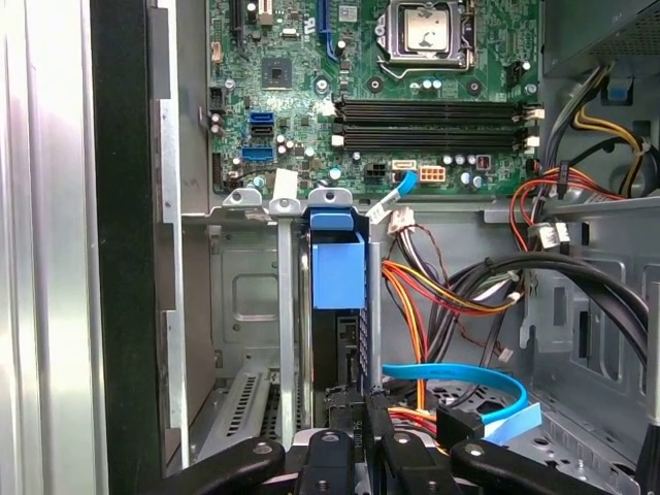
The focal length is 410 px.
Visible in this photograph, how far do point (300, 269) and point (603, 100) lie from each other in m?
0.309

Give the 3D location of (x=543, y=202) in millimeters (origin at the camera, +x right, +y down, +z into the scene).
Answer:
(159, -37, 301)

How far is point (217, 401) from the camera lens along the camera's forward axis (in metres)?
0.273

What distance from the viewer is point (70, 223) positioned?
315mm

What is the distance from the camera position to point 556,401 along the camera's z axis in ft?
0.971

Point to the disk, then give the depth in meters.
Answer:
(338, 270), 0.167 meters

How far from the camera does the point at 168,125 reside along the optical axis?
14.9cm

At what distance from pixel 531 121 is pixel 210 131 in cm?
23.8

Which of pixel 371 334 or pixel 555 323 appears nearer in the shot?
pixel 371 334

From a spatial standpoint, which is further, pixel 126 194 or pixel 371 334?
pixel 371 334

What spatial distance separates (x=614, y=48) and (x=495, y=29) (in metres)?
0.082

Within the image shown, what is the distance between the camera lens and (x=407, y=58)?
0.990 ft

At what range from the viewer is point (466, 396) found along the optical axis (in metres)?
0.286

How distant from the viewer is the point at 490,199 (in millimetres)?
323

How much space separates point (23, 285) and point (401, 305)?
29.0 cm

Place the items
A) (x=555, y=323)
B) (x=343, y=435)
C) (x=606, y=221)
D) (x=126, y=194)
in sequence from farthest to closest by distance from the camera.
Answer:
(x=555, y=323), (x=606, y=221), (x=126, y=194), (x=343, y=435)

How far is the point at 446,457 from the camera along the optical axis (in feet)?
0.354

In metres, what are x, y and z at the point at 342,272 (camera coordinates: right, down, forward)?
(0.005, 0.008, 0.167)
